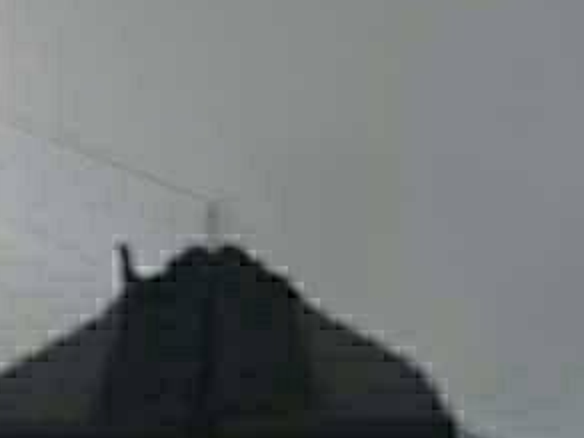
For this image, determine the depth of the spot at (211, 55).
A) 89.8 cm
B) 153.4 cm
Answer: A
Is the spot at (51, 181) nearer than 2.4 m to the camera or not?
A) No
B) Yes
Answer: B
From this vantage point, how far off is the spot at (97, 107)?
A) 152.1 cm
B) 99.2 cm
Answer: B
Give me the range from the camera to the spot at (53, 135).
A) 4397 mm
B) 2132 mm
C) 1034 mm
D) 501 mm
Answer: C
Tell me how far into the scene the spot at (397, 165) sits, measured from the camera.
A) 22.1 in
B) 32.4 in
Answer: B
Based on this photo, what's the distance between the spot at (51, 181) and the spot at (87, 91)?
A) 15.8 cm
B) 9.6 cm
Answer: B
